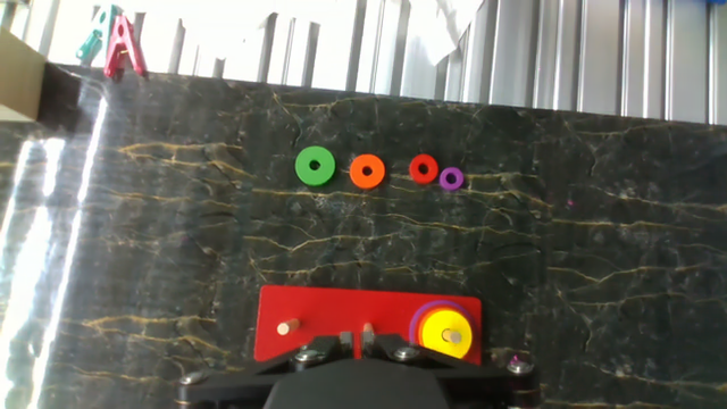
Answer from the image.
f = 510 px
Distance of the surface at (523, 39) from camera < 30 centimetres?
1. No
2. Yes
1.
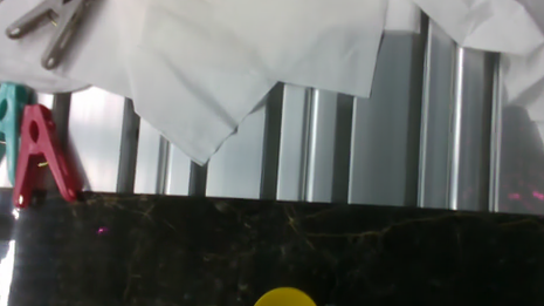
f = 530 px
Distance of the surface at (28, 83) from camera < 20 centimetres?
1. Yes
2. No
2.
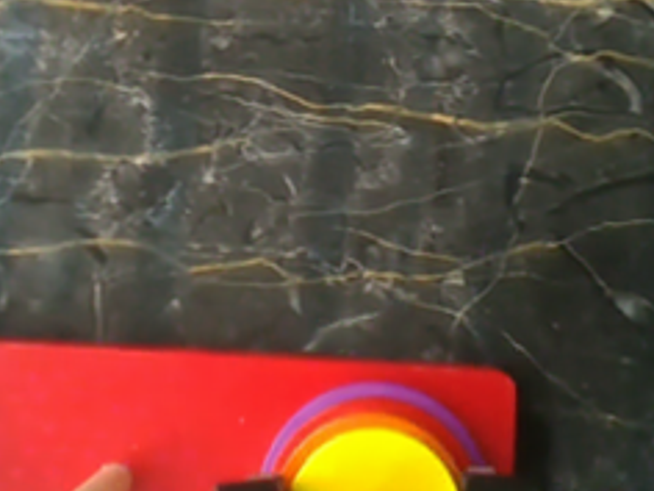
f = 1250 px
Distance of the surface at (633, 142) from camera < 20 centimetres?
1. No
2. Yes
1.
